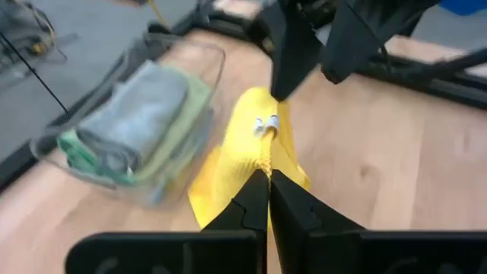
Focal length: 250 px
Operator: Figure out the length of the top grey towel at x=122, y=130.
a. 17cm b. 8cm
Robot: a
